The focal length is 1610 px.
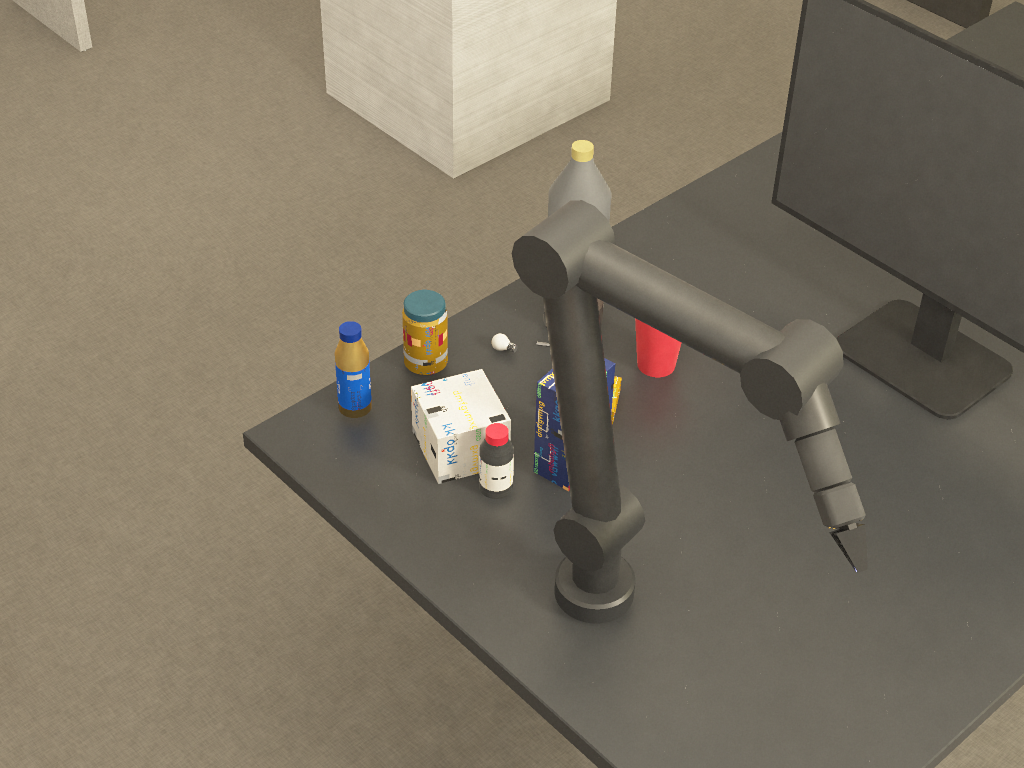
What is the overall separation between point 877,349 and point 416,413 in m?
0.695

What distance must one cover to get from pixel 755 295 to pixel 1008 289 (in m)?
0.417

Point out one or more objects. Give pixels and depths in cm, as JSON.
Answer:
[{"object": "bottle", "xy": [352, 372], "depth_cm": 219.4}]

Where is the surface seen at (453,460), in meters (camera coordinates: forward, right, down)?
(2.141, -0.078, 0.102)

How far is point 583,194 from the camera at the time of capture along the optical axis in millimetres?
2222

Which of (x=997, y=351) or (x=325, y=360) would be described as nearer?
(x=997, y=351)

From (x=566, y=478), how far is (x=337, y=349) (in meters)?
0.357

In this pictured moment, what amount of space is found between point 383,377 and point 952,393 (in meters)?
0.812

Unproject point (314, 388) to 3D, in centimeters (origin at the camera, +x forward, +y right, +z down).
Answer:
(329.6, -40.3, 0.9)

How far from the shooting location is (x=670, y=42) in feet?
14.190

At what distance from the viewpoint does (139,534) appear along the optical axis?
9.822 feet

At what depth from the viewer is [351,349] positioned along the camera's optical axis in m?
2.176

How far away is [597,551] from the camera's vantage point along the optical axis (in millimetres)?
1897

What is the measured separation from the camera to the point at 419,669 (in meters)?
2.777

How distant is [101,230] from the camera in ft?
12.048

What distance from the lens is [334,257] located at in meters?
3.615

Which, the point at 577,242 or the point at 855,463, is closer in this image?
the point at 577,242

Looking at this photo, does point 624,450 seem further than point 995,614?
Yes
